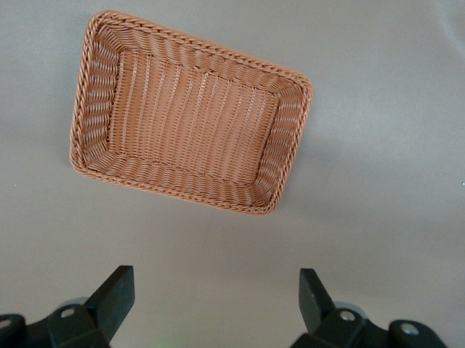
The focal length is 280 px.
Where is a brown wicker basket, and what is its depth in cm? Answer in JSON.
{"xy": [183, 116], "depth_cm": 48.5}
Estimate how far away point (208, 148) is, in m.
0.507
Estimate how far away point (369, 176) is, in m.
0.572
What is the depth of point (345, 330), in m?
0.096
